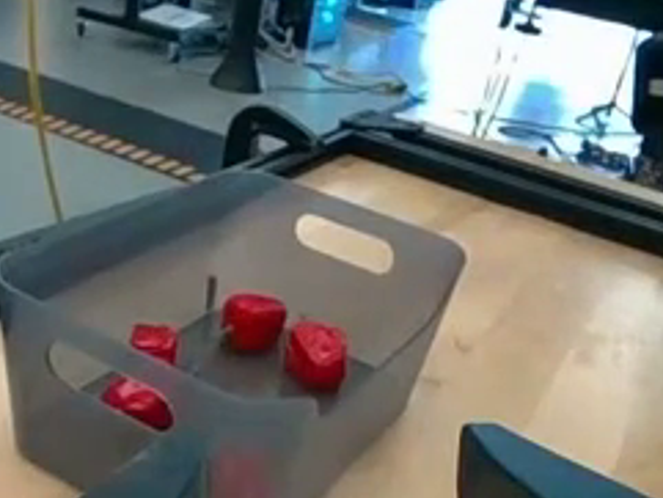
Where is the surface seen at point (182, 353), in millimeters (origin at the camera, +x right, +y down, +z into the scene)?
(-77, 54, 450)

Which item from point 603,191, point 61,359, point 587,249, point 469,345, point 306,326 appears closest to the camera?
point 61,359

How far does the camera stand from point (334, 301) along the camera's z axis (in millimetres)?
474

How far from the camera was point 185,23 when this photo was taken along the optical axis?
14.789 ft

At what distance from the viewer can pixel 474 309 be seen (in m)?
0.571

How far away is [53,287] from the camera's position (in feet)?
1.192

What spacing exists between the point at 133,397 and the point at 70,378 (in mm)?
25

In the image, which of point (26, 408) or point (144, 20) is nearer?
point (26, 408)

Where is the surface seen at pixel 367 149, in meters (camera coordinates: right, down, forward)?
(0.029, -0.086, 0.807)

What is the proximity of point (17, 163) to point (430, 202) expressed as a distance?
2495mm

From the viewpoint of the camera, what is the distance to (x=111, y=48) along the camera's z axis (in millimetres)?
4474

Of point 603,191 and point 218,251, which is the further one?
point 603,191

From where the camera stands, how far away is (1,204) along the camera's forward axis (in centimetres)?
261.9

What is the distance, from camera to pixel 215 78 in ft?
13.845

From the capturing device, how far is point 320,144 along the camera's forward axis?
0.764 meters

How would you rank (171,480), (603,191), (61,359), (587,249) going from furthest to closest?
(603,191), (587,249), (61,359), (171,480)

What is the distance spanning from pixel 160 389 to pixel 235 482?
4.3 cm

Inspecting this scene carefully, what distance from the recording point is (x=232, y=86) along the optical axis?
4.199 m

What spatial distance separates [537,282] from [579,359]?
0.102 m

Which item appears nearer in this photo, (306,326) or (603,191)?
(306,326)

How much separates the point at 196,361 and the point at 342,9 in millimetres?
4793

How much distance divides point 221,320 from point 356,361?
7.5cm

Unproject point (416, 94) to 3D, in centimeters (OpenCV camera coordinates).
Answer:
(38.7, -71.8, 434.5)
